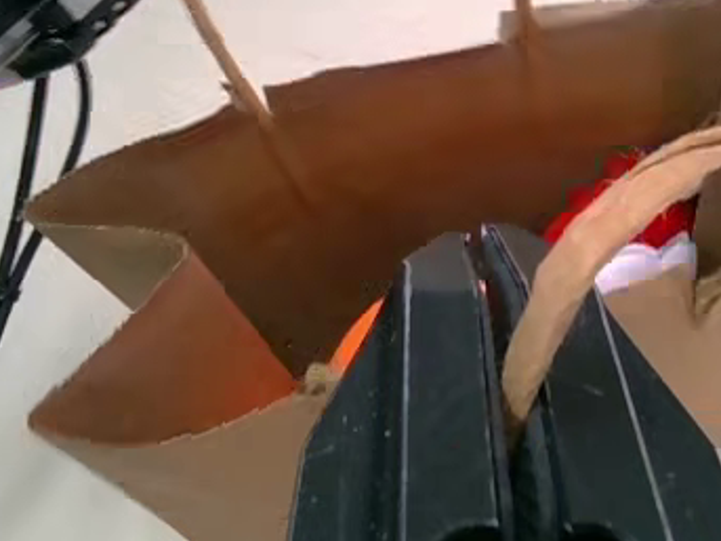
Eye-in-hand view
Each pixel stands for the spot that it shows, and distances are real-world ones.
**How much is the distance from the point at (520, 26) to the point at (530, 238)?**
It's about 15.7 centimeters.

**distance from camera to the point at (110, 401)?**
Estimated at 17.4 centimeters.

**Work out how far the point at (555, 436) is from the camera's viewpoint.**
6.2 centimeters.

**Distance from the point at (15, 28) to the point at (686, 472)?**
I get 19.4 centimeters.

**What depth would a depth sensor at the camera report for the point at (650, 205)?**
It's about 7.1 centimeters away.

